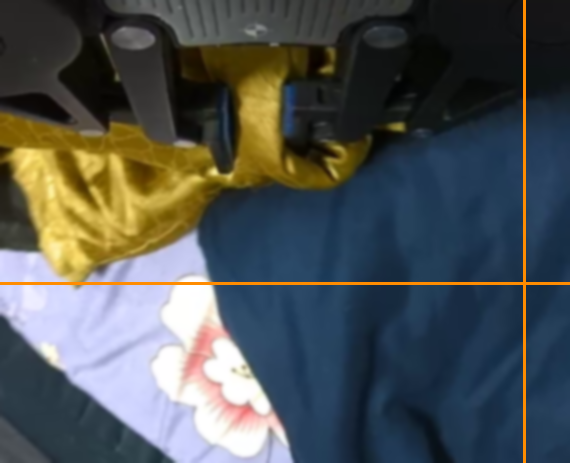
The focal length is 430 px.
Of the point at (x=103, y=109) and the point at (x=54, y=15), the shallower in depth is the point at (x=54, y=15).
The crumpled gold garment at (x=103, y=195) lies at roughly 22.1 cm from the camera.
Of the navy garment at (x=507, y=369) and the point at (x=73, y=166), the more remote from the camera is the point at (x=73, y=166).
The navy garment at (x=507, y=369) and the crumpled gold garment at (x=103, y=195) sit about 22.1 cm from each other.
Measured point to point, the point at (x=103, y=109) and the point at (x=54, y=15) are 4.2 cm apart.
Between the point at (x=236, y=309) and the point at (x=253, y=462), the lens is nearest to the point at (x=236, y=309).
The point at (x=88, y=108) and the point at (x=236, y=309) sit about 12.3 cm from each other.
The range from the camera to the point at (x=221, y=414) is 29.5 cm.
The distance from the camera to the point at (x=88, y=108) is 8.2 cm.
